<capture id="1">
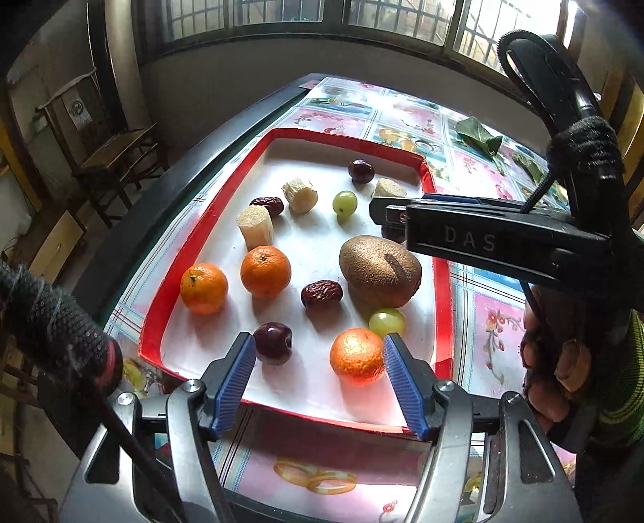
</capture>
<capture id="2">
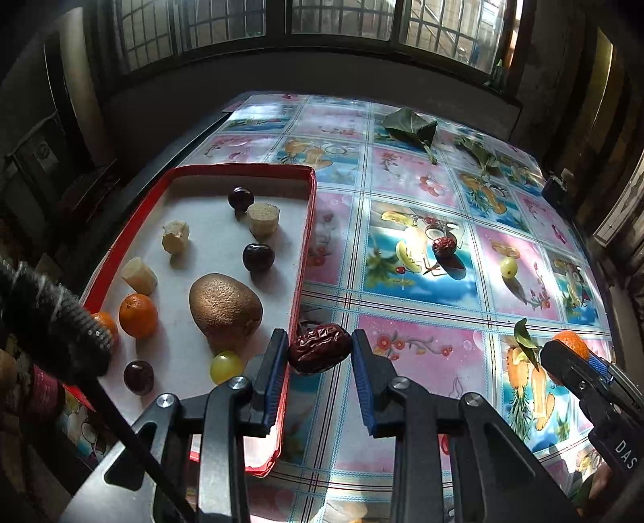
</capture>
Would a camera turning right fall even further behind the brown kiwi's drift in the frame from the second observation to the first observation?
no
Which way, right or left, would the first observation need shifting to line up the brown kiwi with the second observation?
left
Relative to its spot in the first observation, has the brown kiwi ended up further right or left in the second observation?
left
